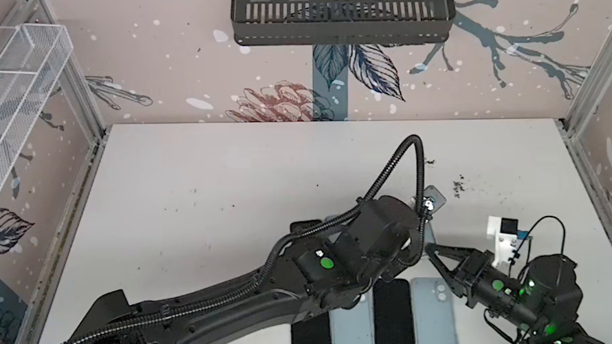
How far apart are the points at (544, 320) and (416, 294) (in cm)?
31.0
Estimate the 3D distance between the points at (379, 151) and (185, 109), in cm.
49.7
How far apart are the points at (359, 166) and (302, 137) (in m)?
0.18
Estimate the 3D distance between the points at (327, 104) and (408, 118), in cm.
21.0
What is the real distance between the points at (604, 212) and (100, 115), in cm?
123.1
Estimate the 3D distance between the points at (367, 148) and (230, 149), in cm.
33.7
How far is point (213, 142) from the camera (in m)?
1.25
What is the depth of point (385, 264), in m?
0.64
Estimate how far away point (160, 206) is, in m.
1.10
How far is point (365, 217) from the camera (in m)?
0.58
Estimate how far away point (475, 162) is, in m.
1.17
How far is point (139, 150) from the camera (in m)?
1.23
